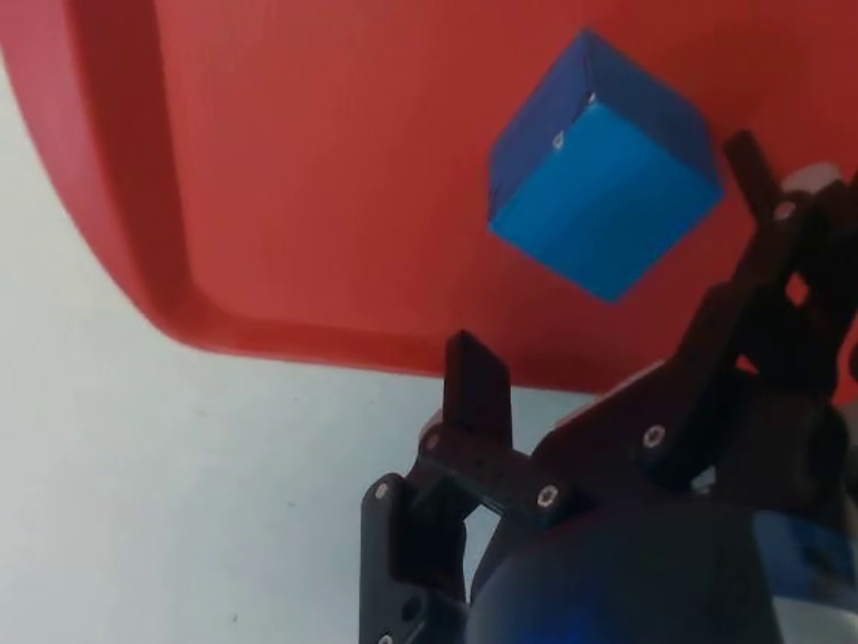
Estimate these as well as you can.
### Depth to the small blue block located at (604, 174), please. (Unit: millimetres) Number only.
249

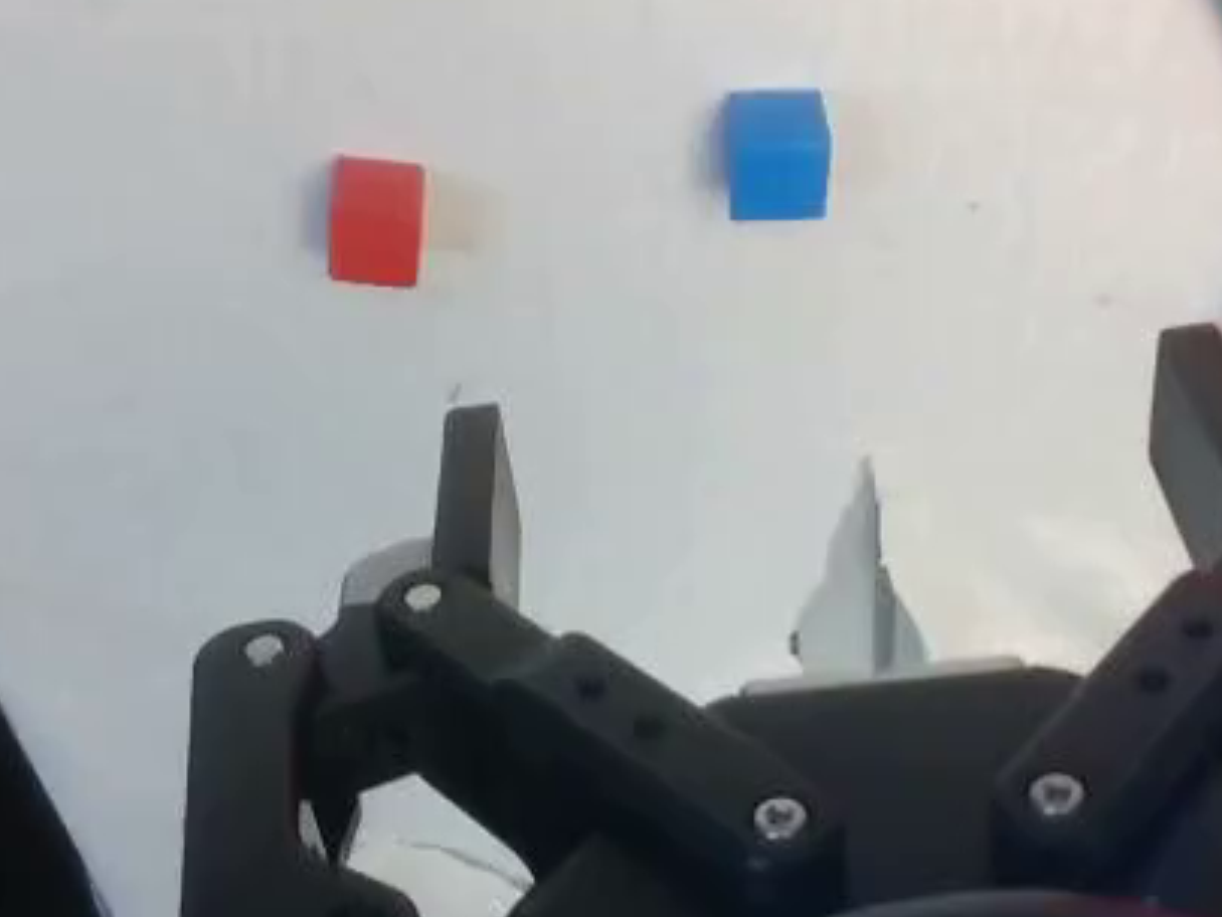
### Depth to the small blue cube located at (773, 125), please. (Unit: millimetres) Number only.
563

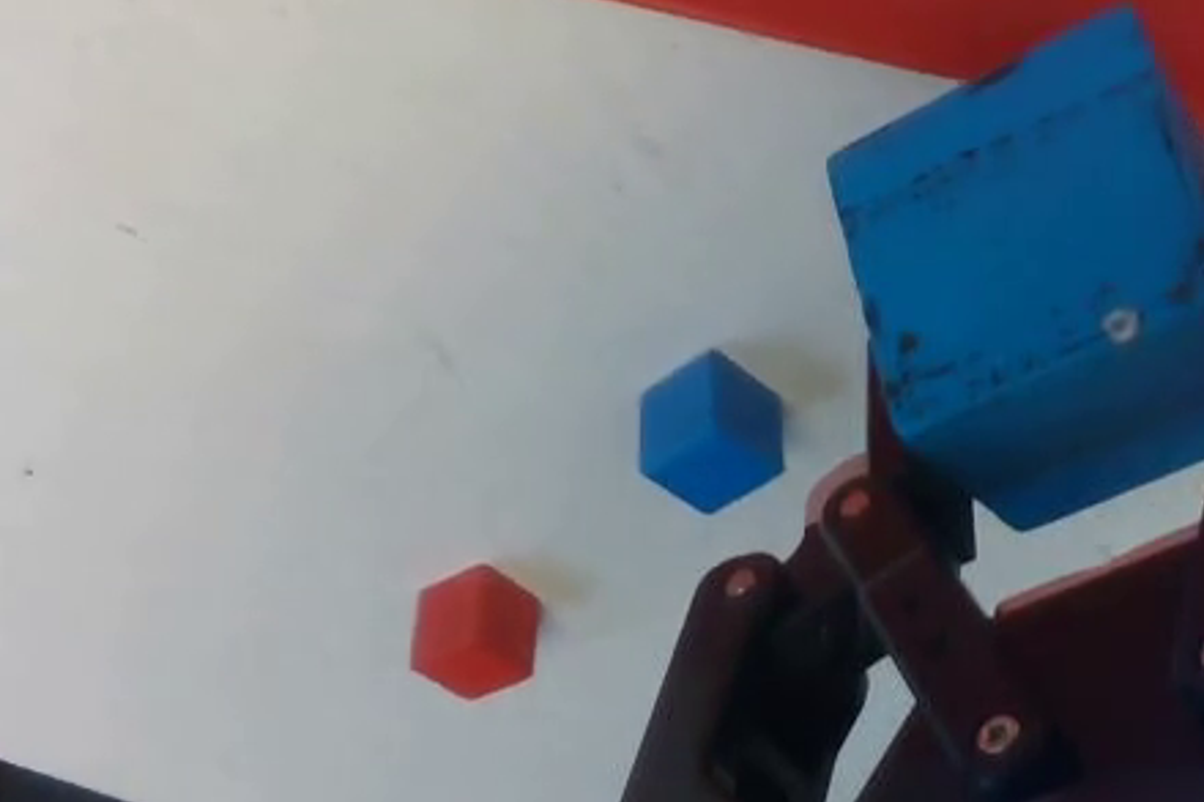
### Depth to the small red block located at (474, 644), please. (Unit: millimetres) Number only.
524

